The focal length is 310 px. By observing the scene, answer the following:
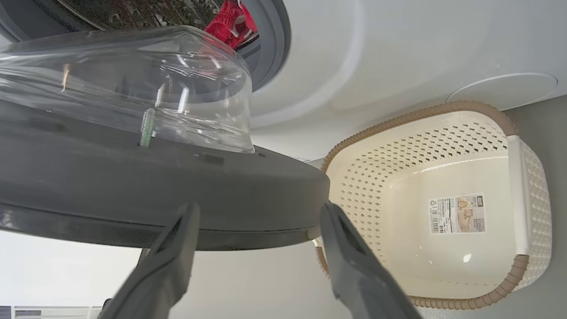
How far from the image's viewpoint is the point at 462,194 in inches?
19.30

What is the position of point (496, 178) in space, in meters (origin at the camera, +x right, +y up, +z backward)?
(0.294, -0.027, -0.450)

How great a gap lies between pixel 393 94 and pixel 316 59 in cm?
11.8

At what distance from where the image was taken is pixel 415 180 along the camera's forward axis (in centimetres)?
55.6

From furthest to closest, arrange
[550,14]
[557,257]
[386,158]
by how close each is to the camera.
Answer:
[386,158], [557,257], [550,14]

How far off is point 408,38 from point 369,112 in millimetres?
170

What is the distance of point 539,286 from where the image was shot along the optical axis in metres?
0.396

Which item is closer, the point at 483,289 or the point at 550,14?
the point at 550,14

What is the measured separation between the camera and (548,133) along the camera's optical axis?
0.422m

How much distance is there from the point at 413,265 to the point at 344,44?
1.311 feet

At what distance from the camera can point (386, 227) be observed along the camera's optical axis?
552 mm

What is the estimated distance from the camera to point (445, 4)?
0.236 m

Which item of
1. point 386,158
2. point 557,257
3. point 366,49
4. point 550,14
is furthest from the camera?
point 386,158

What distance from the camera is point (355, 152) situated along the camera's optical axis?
1.688ft

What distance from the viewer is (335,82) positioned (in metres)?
0.370

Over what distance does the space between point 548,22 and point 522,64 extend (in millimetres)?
62

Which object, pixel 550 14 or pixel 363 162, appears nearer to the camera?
pixel 550 14

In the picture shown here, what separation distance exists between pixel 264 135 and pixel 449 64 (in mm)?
331

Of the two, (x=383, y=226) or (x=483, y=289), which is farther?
(x=383, y=226)

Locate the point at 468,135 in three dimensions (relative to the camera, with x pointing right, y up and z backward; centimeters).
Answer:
(23.8, 3.0, -41.8)

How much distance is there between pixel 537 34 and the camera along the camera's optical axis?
0.852 feet

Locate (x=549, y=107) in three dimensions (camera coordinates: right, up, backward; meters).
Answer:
(0.346, 0.068, -0.427)

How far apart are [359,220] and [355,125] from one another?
159 millimetres
